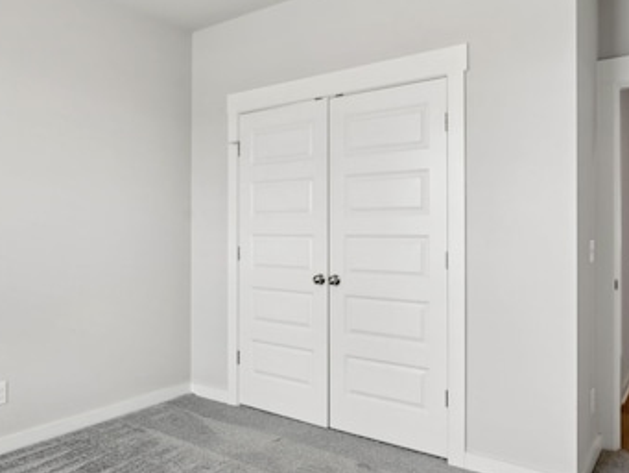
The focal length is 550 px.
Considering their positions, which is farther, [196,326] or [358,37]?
[196,326]

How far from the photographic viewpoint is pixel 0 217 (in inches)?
116

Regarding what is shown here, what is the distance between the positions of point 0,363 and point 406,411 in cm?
225

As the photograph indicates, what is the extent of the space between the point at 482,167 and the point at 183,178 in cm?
218

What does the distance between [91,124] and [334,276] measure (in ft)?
5.86

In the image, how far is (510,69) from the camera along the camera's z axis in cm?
275

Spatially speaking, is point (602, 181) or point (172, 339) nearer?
point (602, 181)

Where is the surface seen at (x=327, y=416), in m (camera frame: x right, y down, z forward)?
(0.07, 1.10, 3.40)

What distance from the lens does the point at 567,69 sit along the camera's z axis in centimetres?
259

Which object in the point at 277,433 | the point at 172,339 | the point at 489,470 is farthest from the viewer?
the point at 172,339

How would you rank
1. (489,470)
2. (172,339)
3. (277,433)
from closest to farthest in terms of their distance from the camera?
(489,470) → (277,433) → (172,339)

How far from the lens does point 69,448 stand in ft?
9.97

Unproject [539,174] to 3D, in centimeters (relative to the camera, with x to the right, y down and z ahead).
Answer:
(107, -29, 266)

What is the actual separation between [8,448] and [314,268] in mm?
1994

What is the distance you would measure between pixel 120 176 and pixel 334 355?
1.80 metres

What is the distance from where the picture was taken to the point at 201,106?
4.03 metres

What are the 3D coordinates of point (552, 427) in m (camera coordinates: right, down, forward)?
(1.11, 0.90, 2.63)

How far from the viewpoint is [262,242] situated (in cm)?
372

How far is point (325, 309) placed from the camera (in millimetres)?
3411

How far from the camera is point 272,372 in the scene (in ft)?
12.0

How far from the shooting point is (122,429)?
3324mm

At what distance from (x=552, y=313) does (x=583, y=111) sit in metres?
0.99
